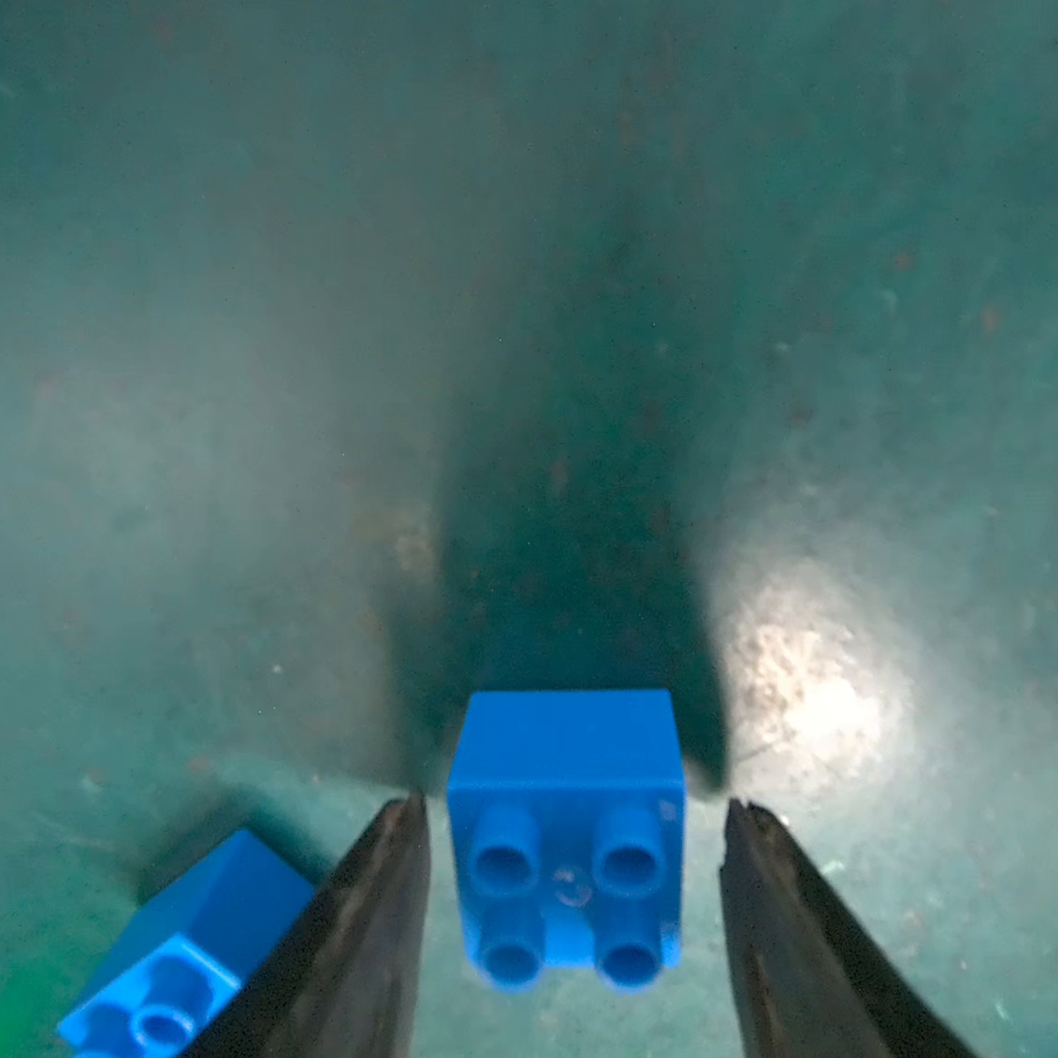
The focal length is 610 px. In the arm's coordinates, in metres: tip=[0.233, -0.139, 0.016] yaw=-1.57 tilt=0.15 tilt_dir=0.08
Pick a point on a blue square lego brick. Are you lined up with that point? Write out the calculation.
Blue square lego brick: pixel (565, 778)
Spot straight below the gripper: (577, 841)
Offset right in the image ≈ -0.001 m
Offset up in the image ≈ 0.021 m
Image right, in the arm's axes = (cos(yaw), sin(yaw)) = (cos(-1.57), sin(-1.57)) = (0.001, -1.000)
Image up, in the arm's axes = (-sin(yaw), cos(yaw)) = (1.000, 0.001)
Move = offset right * image right + offset up * image up = -0.001 * (0.001, -1.000) + 0.021 * (1.000, 0.001) = (0.021, 0.001) m
New position = tip + move = (0.233, -0.139) + (0.021, 0.001) = (0.254, -0.138) m
Distance to move = sqrt(0.021^2 + 0.001^2) = 0.021 m
Lined up (within 0.02 m)? 0.021 >= 0.02, so no
